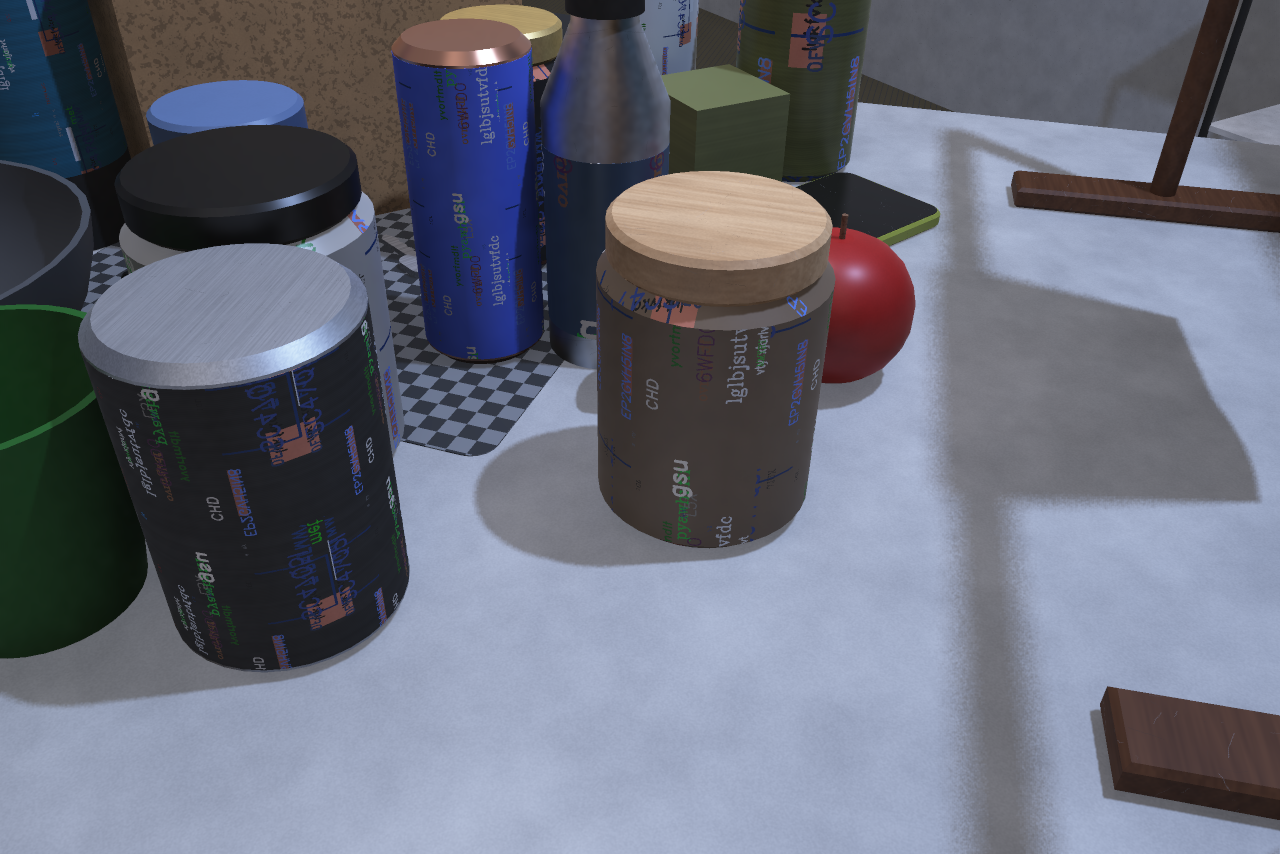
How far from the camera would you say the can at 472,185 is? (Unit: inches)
16.1 inches

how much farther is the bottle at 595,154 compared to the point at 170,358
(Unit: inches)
5.7 inches

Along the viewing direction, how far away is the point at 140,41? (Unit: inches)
18.9 inches

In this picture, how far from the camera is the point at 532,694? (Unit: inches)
12.3 inches

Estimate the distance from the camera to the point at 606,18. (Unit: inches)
15.1 inches

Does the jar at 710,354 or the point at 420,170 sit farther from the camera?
the point at 420,170

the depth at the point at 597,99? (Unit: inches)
15.5 inches

